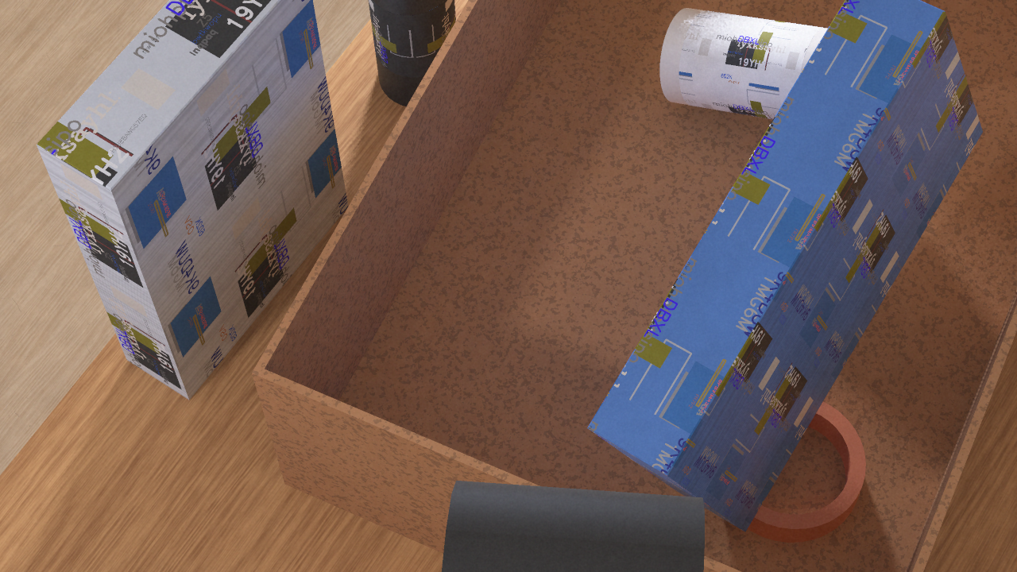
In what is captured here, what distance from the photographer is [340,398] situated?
1357 mm

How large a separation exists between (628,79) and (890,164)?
0.343 m

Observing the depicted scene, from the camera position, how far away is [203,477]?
133.4cm

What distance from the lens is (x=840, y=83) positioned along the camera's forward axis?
1127mm

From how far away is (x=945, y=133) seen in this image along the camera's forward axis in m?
1.233

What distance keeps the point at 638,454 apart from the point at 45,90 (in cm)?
154.7

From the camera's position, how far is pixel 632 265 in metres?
1.401

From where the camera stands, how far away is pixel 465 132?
55.06 inches

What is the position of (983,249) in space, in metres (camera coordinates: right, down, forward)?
(0.332, -0.026, 1.403)

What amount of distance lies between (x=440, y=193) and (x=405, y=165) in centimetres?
10.6

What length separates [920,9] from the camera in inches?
44.24

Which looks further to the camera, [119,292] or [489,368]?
[489,368]

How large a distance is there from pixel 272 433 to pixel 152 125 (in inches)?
8.89

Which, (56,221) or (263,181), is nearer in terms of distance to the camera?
(263,181)

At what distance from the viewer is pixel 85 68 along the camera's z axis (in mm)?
2489

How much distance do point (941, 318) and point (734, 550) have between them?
0.226 metres

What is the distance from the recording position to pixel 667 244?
1.409 metres

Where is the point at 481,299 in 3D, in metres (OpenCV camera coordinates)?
(-0.019, 0.010, 1.390)

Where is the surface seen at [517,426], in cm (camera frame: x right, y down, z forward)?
(0.6, 9.4, 134.5)

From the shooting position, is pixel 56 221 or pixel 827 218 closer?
pixel 827 218

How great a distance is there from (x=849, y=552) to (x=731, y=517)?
0.106 m

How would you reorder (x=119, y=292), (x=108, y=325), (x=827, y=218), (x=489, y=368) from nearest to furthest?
(x=827, y=218) < (x=119, y=292) < (x=489, y=368) < (x=108, y=325)

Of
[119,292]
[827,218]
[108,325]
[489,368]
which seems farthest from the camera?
[108,325]
